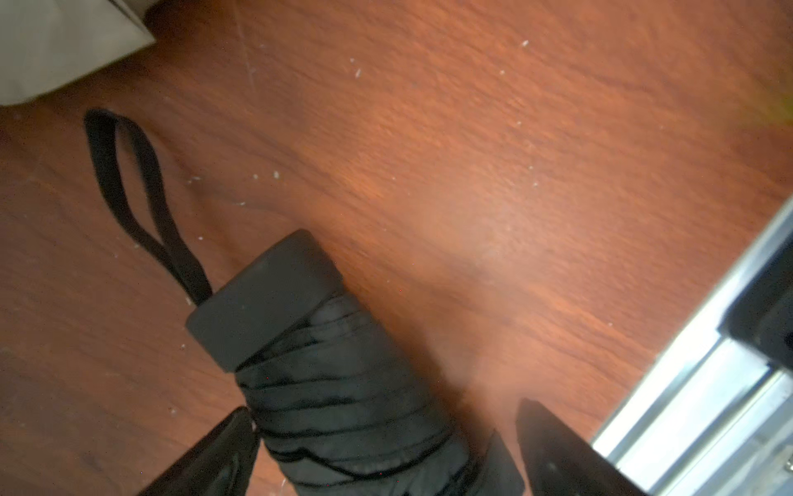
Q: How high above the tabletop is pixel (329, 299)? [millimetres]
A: 17 mm.
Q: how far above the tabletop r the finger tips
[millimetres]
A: 28 mm.
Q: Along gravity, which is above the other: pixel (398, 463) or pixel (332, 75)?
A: Pixel (398, 463).
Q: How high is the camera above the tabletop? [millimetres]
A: 108 mm.
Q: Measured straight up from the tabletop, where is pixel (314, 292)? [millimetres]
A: 20 mm.
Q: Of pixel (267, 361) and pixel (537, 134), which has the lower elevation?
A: Pixel (537, 134).
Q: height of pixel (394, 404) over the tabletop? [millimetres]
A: 25 mm.
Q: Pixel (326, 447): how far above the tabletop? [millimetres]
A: 32 mm.
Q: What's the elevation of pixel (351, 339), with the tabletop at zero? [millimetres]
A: 21 mm.
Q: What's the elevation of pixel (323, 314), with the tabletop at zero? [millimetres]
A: 20 mm.
